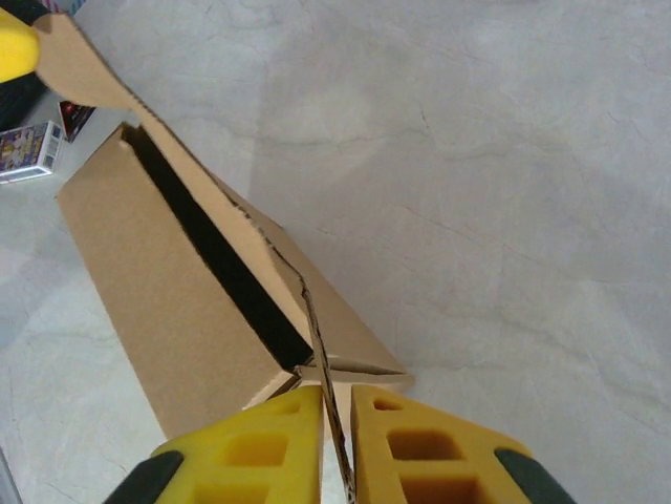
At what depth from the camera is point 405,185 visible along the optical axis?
29.9 centimetres

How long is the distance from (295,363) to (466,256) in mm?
174

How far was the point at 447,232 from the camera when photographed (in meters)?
0.28

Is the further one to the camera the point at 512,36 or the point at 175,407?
the point at 512,36

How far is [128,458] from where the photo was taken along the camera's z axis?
0.32m

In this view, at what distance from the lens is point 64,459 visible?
337 millimetres

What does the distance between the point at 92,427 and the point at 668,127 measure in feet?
1.53

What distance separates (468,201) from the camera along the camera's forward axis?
0.28 metres

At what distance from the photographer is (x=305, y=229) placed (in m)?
0.32

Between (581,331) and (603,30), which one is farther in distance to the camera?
(603,30)

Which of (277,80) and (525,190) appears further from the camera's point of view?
(277,80)

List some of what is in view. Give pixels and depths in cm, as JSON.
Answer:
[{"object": "small colourful packet", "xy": [26, 147], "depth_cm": 46.2}, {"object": "box", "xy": [158, 305], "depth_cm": 15.0}]

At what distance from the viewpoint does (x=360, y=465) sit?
0.06m

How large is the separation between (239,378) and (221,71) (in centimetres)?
36.3

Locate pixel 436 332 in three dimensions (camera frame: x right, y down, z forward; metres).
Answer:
(0.067, 0.050, 0.261)

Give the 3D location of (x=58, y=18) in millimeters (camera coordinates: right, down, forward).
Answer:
(-93, -80, 140)

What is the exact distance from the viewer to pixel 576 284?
0.788 feet

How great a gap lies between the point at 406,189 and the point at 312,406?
9.40 inches
